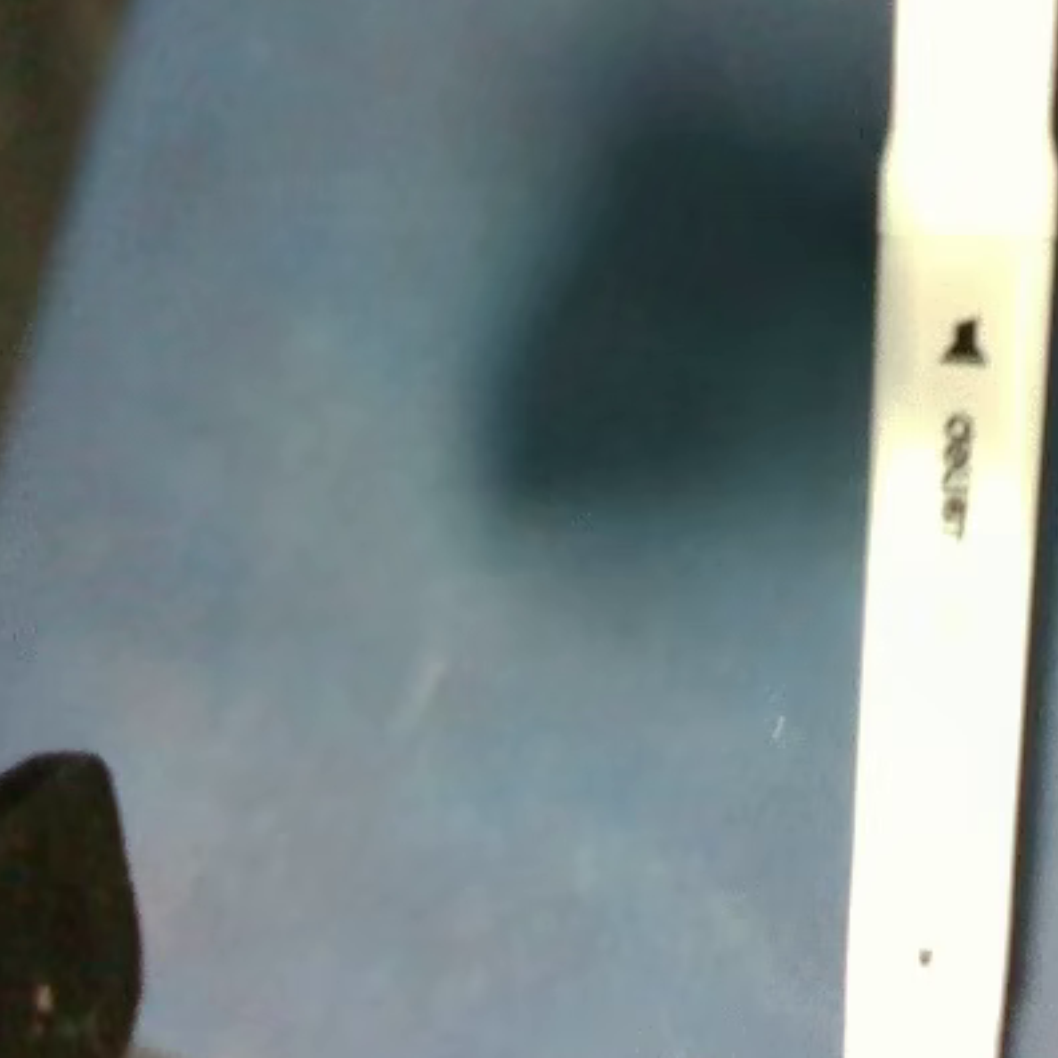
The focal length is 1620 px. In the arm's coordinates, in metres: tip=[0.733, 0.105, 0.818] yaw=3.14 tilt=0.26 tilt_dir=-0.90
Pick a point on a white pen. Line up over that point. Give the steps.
White pen: at (968, 166)
Where the gripper would land: (849, 633)
Offset right in the picture ≈ 0.012 m
Offset up in the picture ≈ 0.050 m
Picture right, in the arm's axes = (cos(yaw), sin(yaw)) = (cos(3.14), sin(3.14)) = (-1.000, 0.002)
Picture up, in the arm's axes = (-sin(yaw), cos(yaw)) = (-0.002, -1.000)
Move = offset right · picture right + offset up · picture up = 0.012 · (-1.000, 0.002) + 0.050 · (-0.002, -1.000) = (-0.012, -0.050) m
New position = tip + move = (0.733, 0.105) + (-0.012, -0.050) = (0.721, 0.055) m
Length of the move = √((-0.012)² + (-0.050)²) = 0.051 m
Lined up already (within 0.02 m)? 0.051 ≥ 0.02, so no
